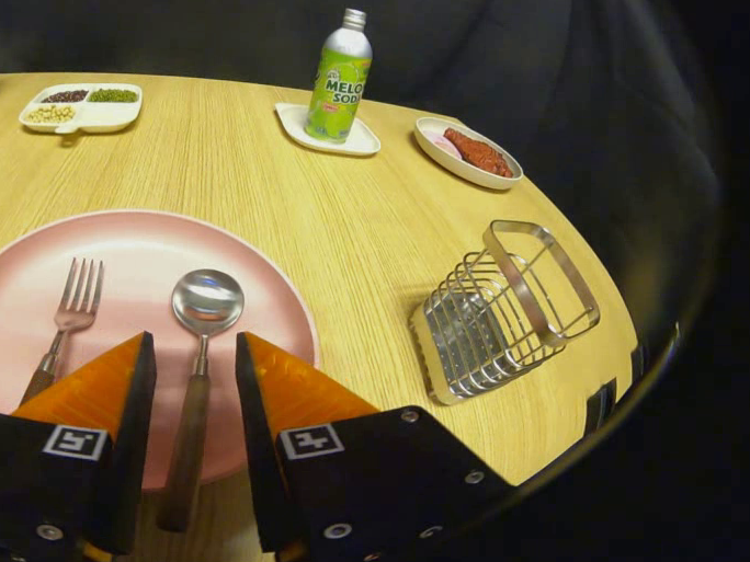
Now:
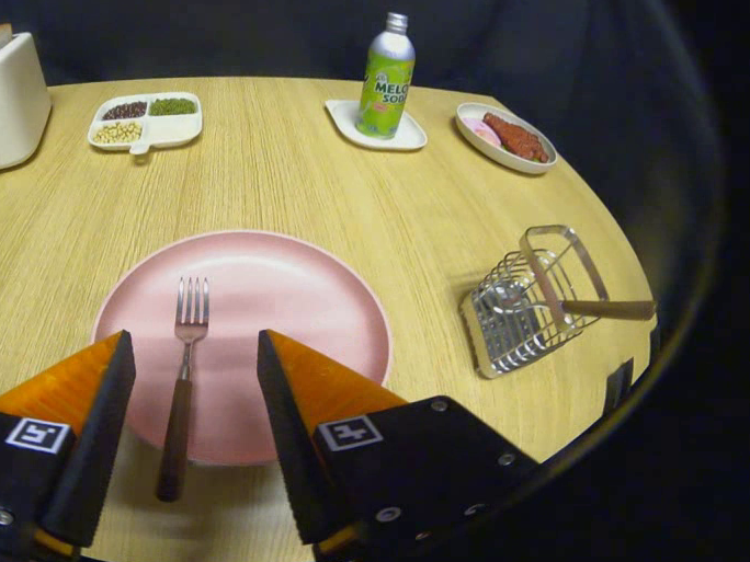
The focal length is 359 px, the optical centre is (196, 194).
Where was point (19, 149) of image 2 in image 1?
out of view
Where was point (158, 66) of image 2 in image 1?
[112, 63]
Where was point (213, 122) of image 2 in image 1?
[152, 113]
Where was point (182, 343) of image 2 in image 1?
[57, 330]
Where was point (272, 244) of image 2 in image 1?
[184, 230]
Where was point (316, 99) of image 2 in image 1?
[266, 101]
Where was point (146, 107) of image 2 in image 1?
[86, 95]
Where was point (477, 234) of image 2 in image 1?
[432, 242]
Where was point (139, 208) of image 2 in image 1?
[51, 188]
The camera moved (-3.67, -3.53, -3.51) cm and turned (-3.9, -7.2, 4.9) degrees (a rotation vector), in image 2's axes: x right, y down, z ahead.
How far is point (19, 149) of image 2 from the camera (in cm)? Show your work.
Same point in image 1: out of view, so can't triangulate
Depth by eye: about 42.5 cm
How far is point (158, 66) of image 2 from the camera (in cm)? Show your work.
Same point in image 1: (112, 63)
Lens distortion: too large to triangulate
Depth by eye: about 74.1 cm
